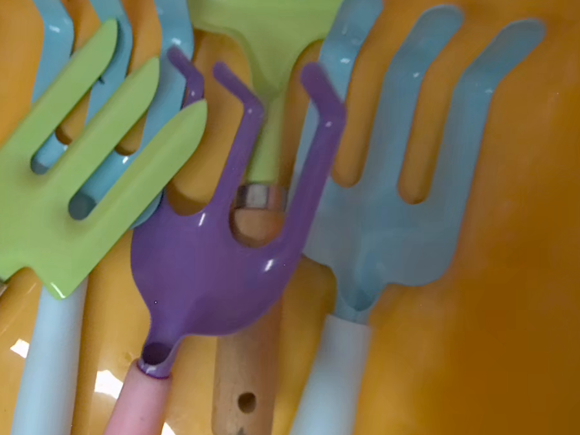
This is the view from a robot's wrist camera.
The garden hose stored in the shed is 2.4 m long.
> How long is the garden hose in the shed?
The garden hose is 2.4 m long.
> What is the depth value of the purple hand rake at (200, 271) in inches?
roughly 6.0 inches
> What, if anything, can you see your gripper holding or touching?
Nothing that can be seen
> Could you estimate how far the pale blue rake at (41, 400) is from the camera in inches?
roughly 5.9 inches
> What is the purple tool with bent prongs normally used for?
Loosening or raking garden soil
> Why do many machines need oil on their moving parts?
Oil reduces friction, so the parts wear less and stay cooler.
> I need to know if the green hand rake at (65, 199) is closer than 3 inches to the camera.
no
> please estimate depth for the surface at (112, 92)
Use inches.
roughly 6.7 inches
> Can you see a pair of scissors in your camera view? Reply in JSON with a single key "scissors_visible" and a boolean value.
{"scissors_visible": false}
